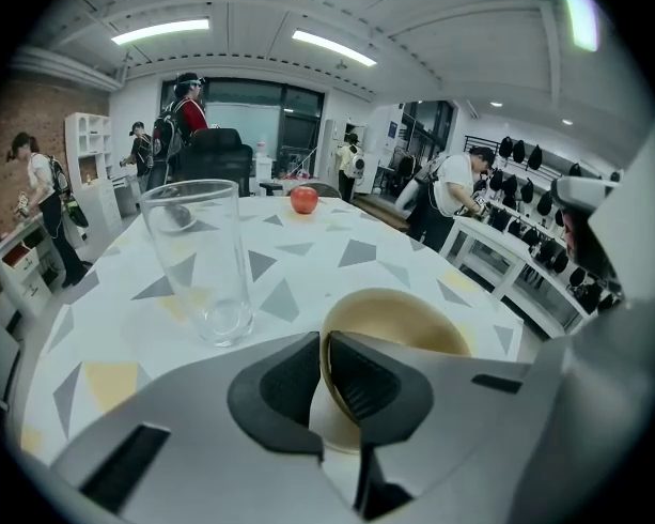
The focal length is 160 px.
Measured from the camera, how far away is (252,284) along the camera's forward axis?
19.5 centimetres

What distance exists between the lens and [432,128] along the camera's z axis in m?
4.162

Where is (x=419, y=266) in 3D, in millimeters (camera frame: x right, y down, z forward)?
(184, 11, 299)

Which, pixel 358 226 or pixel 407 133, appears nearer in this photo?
pixel 358 226

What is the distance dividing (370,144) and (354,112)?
3.018 feet

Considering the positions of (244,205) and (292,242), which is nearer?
(292,242)

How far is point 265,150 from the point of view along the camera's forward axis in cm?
261.2

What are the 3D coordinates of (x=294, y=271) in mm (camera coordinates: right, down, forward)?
(-48, 13, 232)

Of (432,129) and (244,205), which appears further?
(432,129)

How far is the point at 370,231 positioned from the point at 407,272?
16.8cm

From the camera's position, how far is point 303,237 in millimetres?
322

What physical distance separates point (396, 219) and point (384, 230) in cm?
289.4

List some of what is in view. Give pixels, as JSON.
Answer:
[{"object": "bowl", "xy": [405, 318]}]

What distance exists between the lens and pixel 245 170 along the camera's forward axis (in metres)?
0.974

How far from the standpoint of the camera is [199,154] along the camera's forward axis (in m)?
0.746

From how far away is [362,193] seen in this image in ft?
13.334

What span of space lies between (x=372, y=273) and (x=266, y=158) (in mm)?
3368

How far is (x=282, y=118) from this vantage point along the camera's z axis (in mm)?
2767
